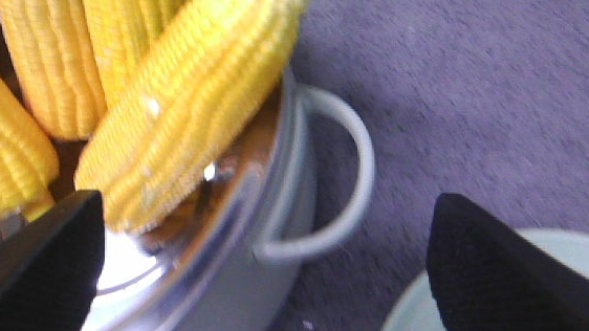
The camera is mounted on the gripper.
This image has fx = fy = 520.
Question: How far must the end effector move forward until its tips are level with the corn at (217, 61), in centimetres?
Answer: ~7.9 centimetres.

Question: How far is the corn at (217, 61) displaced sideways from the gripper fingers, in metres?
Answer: 0.019 metres to the left.

